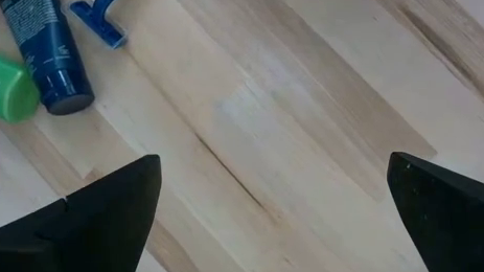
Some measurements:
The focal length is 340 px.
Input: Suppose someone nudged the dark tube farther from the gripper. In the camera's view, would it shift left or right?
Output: left
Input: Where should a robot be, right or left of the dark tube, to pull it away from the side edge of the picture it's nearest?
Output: right
